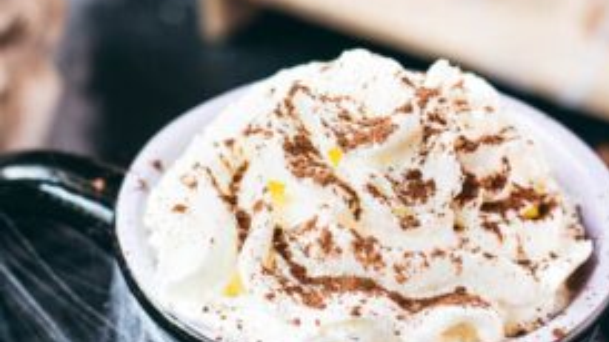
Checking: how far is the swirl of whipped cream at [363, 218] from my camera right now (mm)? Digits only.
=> 419
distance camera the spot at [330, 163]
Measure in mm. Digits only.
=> 423
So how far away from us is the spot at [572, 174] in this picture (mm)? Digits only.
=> 447
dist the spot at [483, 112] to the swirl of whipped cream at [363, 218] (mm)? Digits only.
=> 33
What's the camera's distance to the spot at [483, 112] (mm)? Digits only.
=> 434
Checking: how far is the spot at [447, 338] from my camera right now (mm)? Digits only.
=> 410
